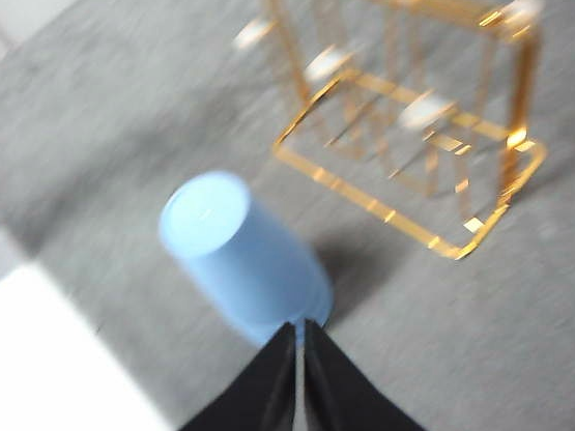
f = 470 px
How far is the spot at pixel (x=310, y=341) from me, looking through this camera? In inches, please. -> It's roughly 4.2 inches from the lens.
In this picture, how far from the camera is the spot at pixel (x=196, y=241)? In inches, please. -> Depth: 10.5 inches.
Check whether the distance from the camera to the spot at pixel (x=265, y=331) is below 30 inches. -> Yes.
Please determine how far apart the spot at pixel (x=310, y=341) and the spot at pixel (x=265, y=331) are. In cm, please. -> About 23.5 centimetres.
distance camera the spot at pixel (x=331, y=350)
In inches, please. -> Depth: 4.0 inches.
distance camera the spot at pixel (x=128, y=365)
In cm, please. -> It's 40.8 centimetres away.
